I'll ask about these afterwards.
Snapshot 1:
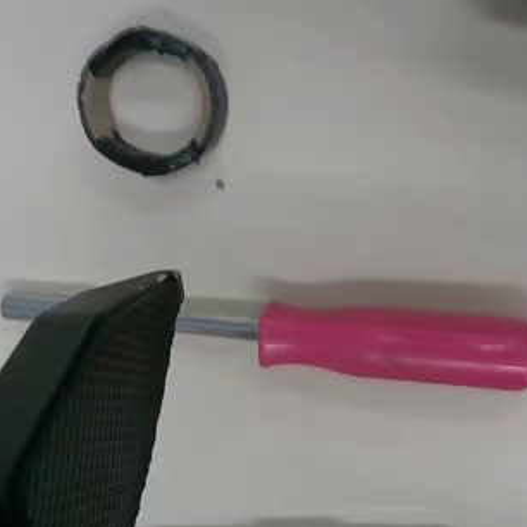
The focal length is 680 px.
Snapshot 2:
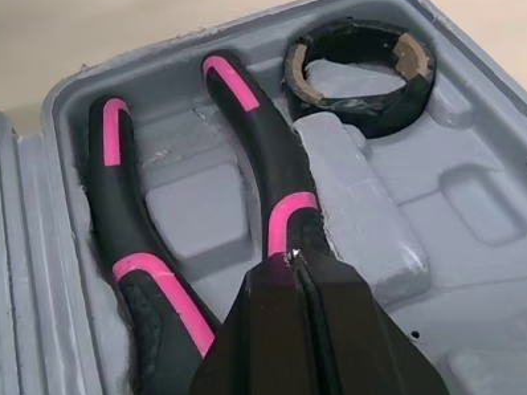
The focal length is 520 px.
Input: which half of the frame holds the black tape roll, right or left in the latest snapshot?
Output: Right
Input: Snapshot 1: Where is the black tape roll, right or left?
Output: Left
